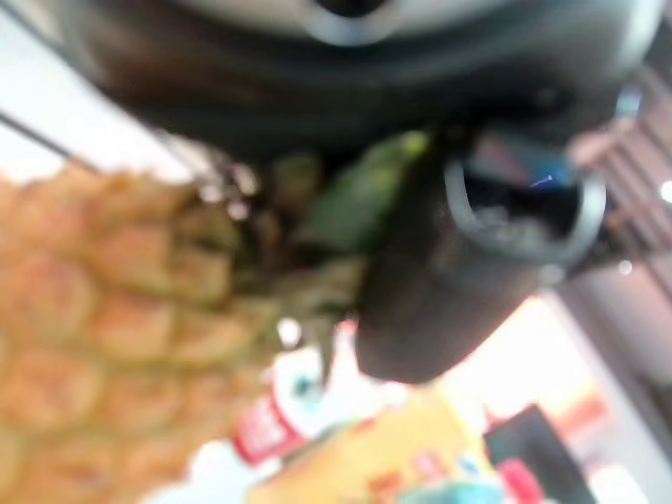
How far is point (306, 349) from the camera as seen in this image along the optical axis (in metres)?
0.085

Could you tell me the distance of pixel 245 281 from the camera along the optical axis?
0.074m

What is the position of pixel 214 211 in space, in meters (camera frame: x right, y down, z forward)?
(-0.031, -0.012, 0.073)

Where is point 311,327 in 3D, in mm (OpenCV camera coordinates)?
(-10, 16, 80)

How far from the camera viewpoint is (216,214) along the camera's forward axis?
73 millimetres

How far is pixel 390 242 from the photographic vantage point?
6.2 centimetres

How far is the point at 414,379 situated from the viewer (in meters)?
0.080

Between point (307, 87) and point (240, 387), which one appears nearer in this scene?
point (307, 87)

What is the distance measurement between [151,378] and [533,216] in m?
0.077

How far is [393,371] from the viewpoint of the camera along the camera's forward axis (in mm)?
79

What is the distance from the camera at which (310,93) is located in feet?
0.157

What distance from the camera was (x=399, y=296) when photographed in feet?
0.204

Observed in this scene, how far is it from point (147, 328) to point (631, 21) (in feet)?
0.291

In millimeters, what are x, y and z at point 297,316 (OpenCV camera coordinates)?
(-13, 13, 77)

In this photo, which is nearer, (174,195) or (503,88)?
(503,88)

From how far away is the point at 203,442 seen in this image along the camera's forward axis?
0.245 feet

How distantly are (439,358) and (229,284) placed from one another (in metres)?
0.050

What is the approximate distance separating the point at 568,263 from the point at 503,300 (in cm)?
1.1

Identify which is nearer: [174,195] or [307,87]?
[307,87]

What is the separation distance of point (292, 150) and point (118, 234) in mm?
36
